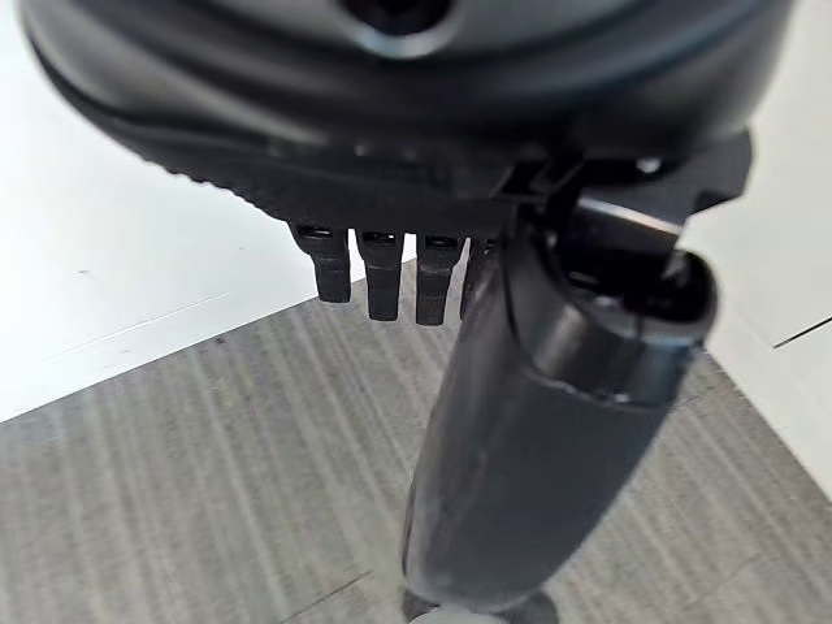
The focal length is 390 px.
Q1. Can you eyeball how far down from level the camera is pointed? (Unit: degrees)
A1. Roughly 63°

